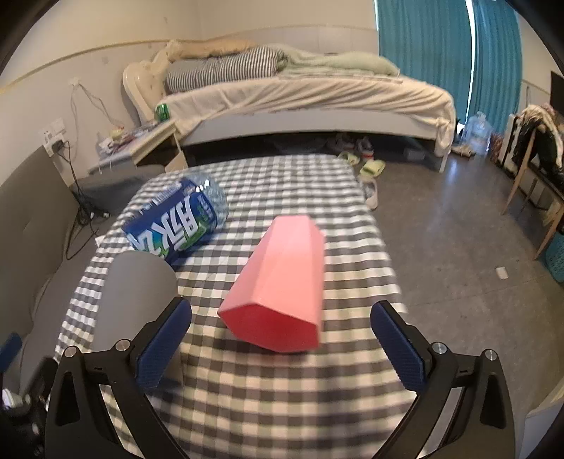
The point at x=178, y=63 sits 1117 millimeters from the camera.
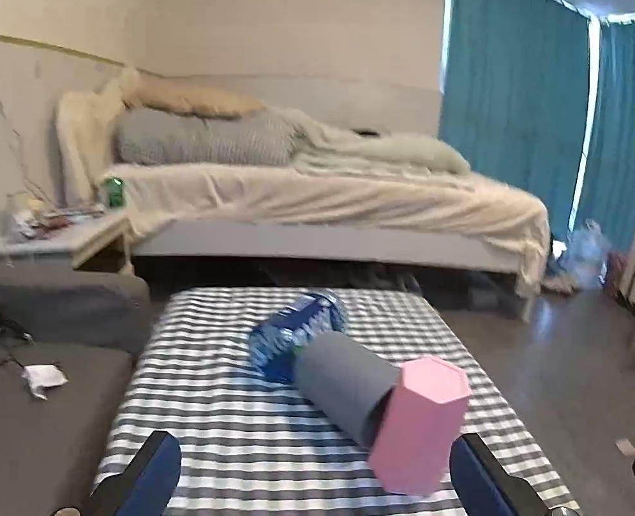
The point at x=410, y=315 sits 565 millimeters from the camera.
